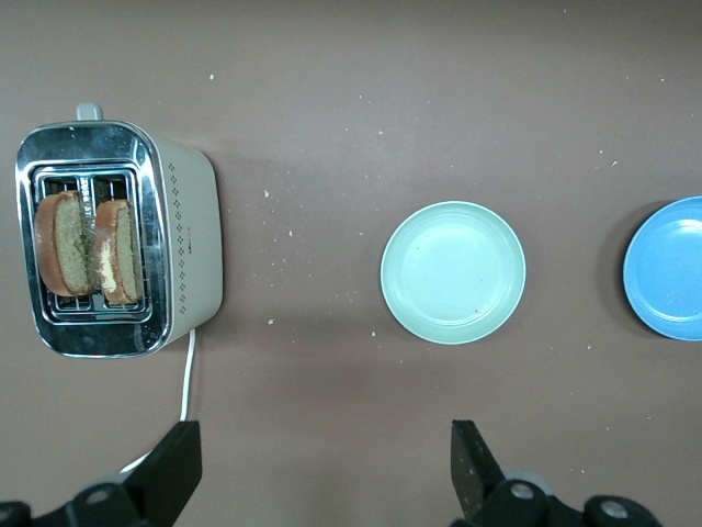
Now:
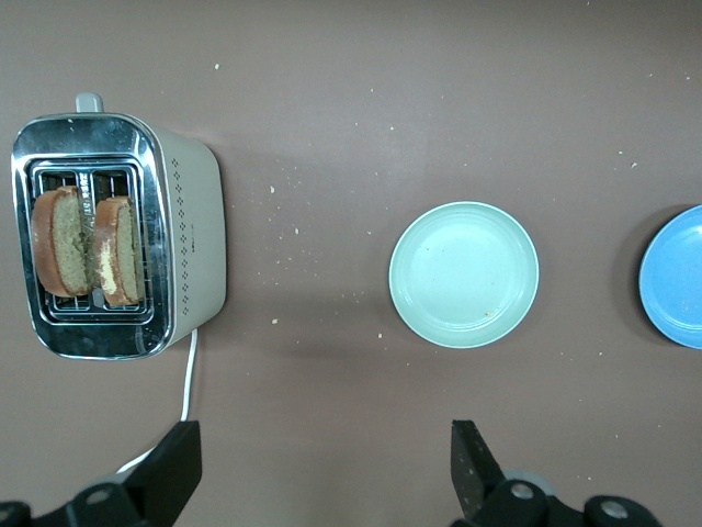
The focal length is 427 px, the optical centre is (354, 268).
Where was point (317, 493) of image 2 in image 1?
[315, 491]
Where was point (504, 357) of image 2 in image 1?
[494, 352]
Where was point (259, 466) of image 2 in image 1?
[257, 465]
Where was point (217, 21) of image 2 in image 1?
[211, 33]
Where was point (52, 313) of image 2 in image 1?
[54, 313]
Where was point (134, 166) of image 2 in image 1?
[132, 170]
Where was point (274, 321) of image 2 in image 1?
[270, 321]
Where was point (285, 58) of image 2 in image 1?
[277, 68]
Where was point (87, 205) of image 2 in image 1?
[87, 209]
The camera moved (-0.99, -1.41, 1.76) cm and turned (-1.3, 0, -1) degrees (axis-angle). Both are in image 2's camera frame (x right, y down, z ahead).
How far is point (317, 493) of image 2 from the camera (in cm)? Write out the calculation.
In image 1: (315, 491)
Lens distortion: small
With the camera's turn undone = (315, 491) rotated by (1.3, 0, 1) degrees = (312, 478)
Shift in y = 478 - 493 = -15 px
Pixels from centre = 478 - 268 = 210 px
Depth = (focal length × move down - pixels from centre × move ahead) / shift = (427 × (-1.41) - 210 × 1.76) / (-15) = (-602.07 - 369.6) / (-15) = -971.67 / (-15) = 64.8 cm
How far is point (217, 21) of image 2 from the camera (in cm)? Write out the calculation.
In image 1: (211, 33)
Lens distortion: small
With the camera's turn undone = (211, 33) rotated by (1.3, 0, 1) degrees = (213, 18)
Shift in x = 213 - 217 = -4 px, too small to triangulate
Depth by eye ≈ 55.4 cm
